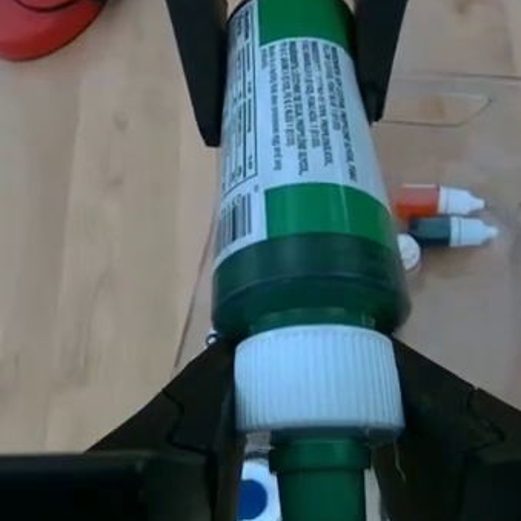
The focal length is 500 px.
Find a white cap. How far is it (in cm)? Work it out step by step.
Position in the image: (472, 232)
Edge pixels: (451, 232), (497, 232)
Apparent span = 497 - 451 = 46 px
Actual span ≈ 2.7 cm
Distance = focal length · actual span / apparent span = 500 · 2.7 / 46 = 29.3 cm
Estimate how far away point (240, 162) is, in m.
0.09
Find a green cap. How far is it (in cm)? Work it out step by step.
Position in the image: (318, 466)
Edge pixels: (278, 482), (363, 482)
Apparent span = 363 - 278 = 85 px
Actual span ≈ 1.3 cm
Distance = focal length · actual span / apparent span = 500 · 1.3 / 85 = 7.6 cm
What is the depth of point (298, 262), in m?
0.08
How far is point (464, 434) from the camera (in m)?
0.06
